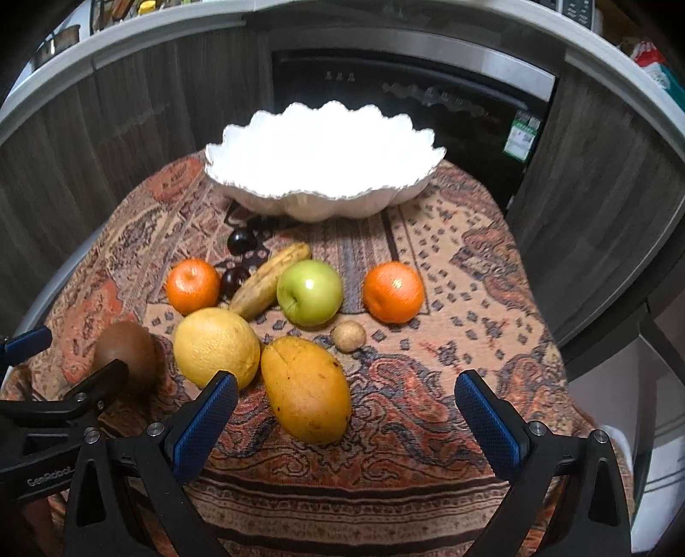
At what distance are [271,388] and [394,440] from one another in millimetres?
86

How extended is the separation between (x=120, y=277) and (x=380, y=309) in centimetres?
28.4

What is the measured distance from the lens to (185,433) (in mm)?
63

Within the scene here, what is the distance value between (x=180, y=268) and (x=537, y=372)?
311 millimetres

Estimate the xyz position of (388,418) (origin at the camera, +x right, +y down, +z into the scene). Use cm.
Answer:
(2.8, 8.3, 16.2)

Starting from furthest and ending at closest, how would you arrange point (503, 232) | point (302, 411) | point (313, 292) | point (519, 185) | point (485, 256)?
point (519, 185), point (503, 232), point (485, 256), point (313, 292), point (302, 411)

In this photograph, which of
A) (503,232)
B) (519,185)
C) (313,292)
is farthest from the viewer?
(519,185)

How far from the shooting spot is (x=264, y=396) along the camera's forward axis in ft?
0.546

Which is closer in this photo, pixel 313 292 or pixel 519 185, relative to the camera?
pixel 313 292

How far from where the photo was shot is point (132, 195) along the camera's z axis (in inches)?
12.67

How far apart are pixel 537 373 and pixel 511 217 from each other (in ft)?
1.215

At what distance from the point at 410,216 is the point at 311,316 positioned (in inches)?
6.92

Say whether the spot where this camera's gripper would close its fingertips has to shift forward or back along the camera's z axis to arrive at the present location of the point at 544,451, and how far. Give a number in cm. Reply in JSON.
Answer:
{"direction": "back", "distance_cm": 7.8}

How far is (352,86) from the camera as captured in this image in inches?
16.06

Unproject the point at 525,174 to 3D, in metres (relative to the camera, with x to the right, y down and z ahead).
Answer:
(0.316, -0.214, 0.352)

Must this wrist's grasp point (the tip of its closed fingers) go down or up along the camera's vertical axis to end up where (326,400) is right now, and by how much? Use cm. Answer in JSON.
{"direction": "down", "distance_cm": 2.1}

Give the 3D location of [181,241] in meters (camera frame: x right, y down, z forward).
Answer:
(-0.186, -0.060, 0.253)

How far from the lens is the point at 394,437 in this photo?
0.154m

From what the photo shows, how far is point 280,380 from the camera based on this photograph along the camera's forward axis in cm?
14.5

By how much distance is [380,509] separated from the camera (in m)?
0.124

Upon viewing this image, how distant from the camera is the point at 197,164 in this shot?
366 millimetres

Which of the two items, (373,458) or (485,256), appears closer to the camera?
(373,458)

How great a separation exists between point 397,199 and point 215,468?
273mm

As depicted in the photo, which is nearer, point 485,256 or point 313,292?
point 313,292

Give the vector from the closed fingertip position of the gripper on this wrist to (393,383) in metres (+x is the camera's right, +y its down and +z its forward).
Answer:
(0.032, 0.025, 0.047)

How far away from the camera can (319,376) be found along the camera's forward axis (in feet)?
0.476

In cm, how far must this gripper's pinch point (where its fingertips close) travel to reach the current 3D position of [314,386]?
2.6
